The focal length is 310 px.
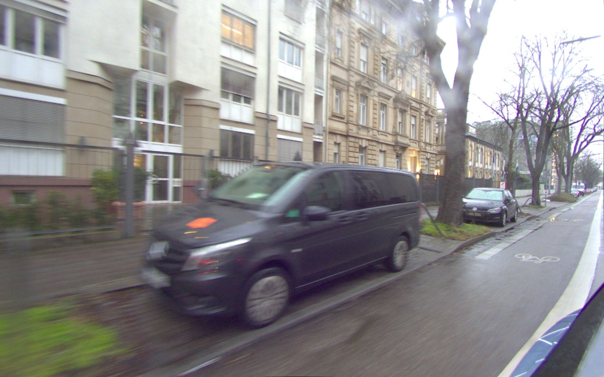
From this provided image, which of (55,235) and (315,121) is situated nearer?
(55,235)

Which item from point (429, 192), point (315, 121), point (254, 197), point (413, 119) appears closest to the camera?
point (254, 197)

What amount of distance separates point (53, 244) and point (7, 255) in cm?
68

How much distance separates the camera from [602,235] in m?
9.64

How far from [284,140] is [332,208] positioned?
14.2 metres

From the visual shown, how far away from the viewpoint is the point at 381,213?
5.10 m

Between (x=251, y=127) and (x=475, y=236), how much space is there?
11635 millimetres

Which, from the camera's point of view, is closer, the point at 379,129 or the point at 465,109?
the point at 465,109

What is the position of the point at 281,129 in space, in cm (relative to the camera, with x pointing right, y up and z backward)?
(-98, 311, -1808)

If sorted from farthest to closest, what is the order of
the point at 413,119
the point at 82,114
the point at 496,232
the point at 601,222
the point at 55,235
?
the point at 413,119 > the point at 601,222 > the point at 82,114 > the point at 496,232 > the point at 55,235

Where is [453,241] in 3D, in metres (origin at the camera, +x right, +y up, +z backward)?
(3.97, -1.40, -7.97)

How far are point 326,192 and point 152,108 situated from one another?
11551 millimetres

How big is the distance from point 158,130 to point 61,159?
4.87m

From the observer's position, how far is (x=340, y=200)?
4.53m

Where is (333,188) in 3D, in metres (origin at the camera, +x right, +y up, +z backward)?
(0.56, -0.06, -4.90)

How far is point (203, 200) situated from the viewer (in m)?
4.56

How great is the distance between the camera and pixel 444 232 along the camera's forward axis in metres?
8.66

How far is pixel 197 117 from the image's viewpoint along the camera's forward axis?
47.7 ft

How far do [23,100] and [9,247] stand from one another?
7.05 metres

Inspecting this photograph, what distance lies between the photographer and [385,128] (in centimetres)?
2701

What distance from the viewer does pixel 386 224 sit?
5.17 m

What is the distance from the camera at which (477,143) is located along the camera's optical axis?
45.1 meters

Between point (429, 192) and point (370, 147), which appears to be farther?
point (370, 147)
